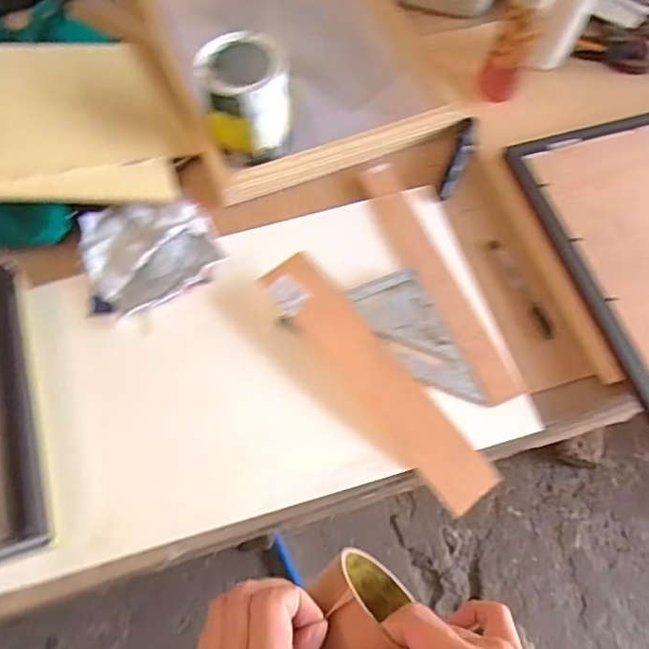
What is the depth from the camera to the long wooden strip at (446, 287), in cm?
70.1
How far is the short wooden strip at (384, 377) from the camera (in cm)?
65.0
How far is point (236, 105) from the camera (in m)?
0.68
